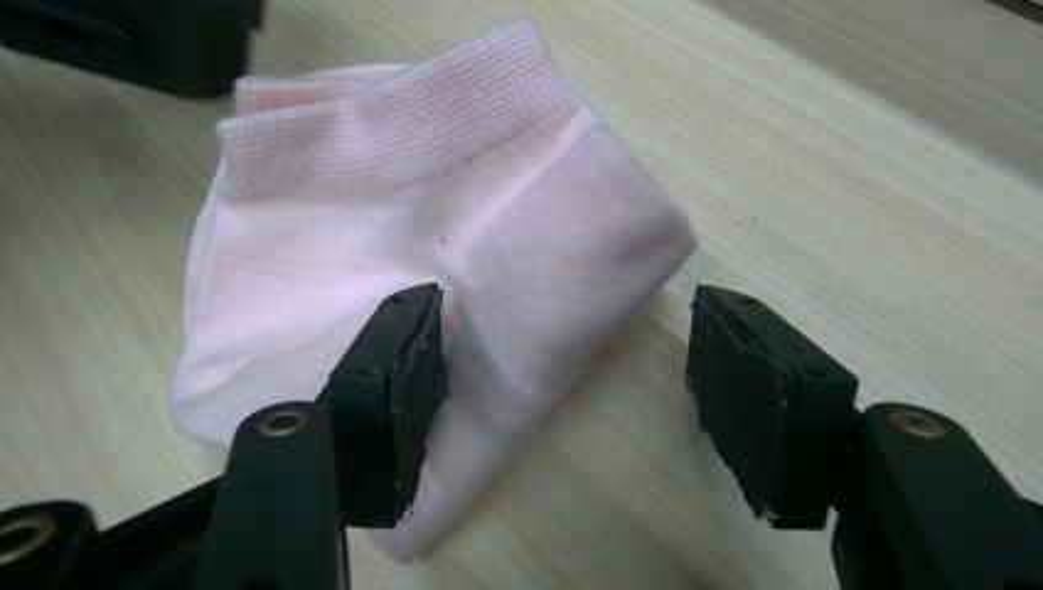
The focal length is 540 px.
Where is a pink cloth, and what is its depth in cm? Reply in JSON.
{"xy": [439, 170], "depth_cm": 10.0}
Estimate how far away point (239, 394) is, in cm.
8.8
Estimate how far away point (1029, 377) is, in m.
0.103
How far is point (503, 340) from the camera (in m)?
0.087
